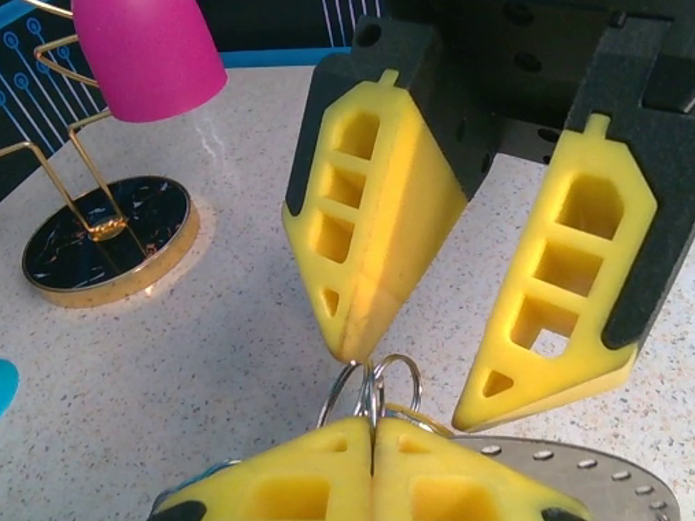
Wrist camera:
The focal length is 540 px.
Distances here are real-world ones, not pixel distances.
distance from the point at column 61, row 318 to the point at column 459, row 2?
0.437 metres
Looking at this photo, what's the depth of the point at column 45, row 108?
0.643 metres
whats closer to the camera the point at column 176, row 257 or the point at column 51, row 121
the point at column 176, row 257
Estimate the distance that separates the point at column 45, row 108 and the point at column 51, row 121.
0.016 metres
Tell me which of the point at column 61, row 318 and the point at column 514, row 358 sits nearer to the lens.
the point at column 514, row 358
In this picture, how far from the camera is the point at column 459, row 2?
0.109 metres
